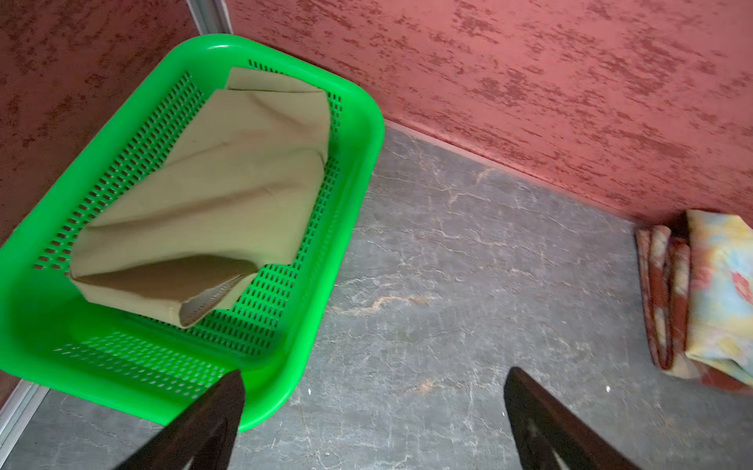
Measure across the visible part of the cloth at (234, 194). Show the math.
Physical size ~ 28.5 cm
Opposite edges: (126, 310), (326, 97)
Size in the image = sqrt((326 - 126)**2 + (310 - 97)**2) = 292 px
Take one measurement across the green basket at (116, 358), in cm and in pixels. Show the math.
Physical size ~ 38.2 cm
Opposite edges: (117, 409), (245, 39)
Size in the image = sqrt((245 - 117)**2 + (409 - 39)**2) = 392 px
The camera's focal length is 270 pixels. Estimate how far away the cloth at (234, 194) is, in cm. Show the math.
Distance from the camera = focal length * physical size / size in the image = 270 * 28.5 / 292 = 26.4 cm
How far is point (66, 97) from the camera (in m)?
0.265
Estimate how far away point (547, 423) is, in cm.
7.2
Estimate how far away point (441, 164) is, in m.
0.451
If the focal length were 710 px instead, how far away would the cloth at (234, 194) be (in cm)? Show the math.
Distance from the camera = focal length * physical size / size in the image = 710 * 28.5 / 292 = 69.3 cm
